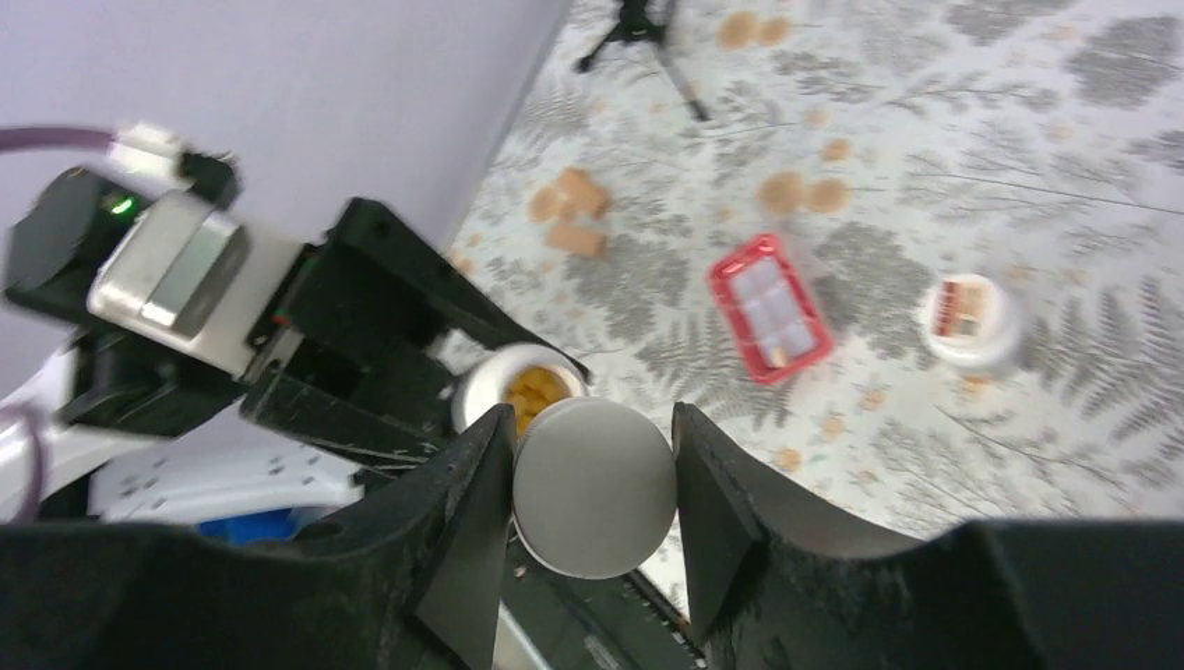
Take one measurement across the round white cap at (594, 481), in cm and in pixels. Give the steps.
Actual size ≈ 4.1 cm
Endpoints: (594, 398), (594, 578)
Size in pixels = 578 - 398 = 180 px
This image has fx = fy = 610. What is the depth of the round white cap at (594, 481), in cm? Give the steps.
Depth = focal length * actual size / size in pixels = 610 * 4.1 / 180 = 13.9 cm
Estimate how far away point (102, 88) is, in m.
0.558
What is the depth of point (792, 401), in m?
0.471
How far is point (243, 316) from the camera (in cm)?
23.3
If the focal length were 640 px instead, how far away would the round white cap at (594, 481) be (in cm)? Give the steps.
Depth = focal length * actual size / size in pixels = 640 * 4.1 / 180 = 14.6 cm
